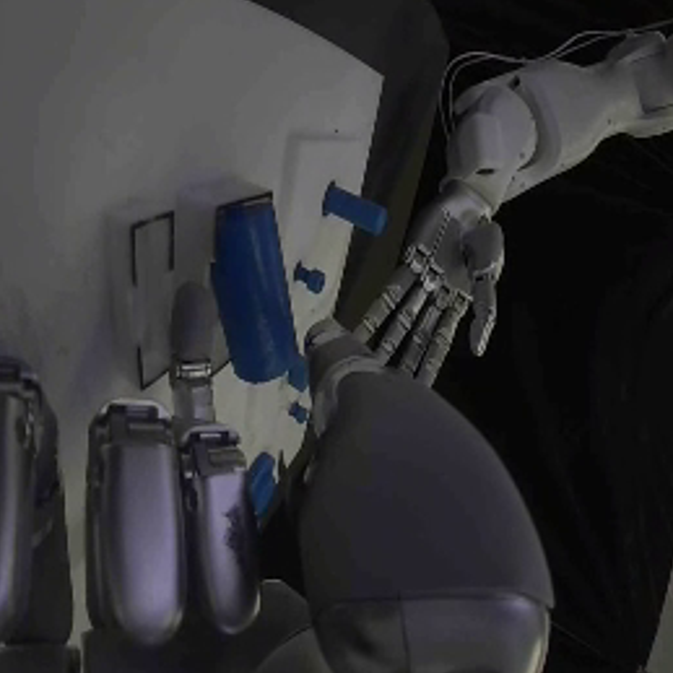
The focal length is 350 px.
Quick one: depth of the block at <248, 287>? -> About 0.134 m from the camera.
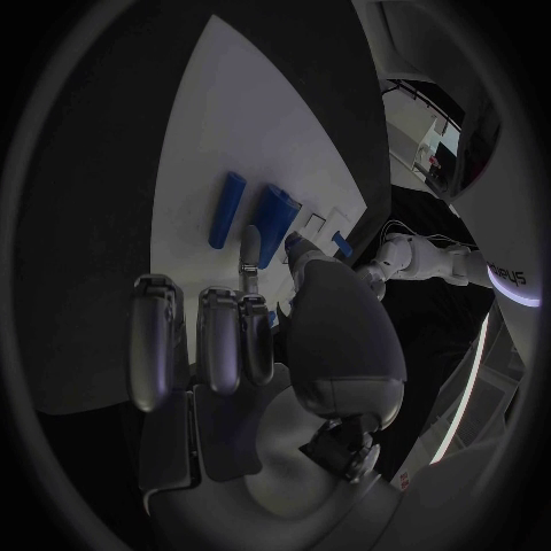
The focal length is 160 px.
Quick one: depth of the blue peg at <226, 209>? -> About 0.100 m from the camera.
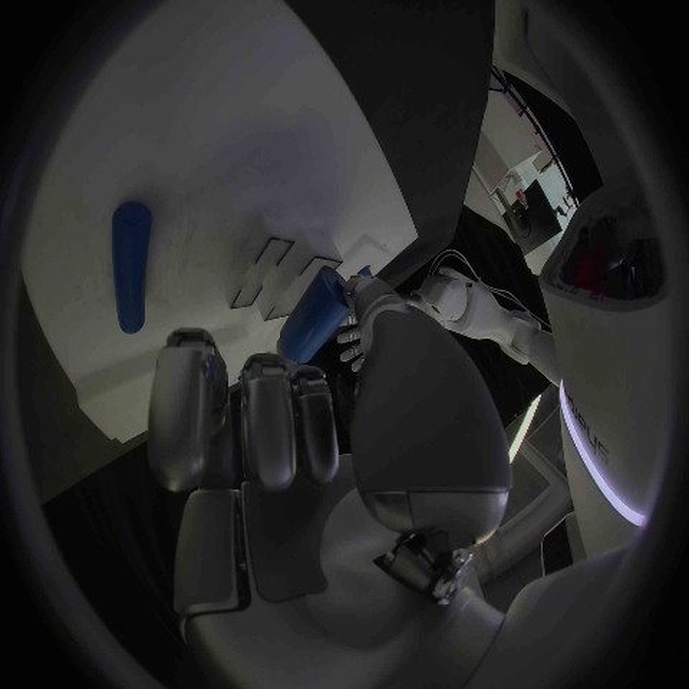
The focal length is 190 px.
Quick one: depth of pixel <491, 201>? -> About 0.992 m from the camera.
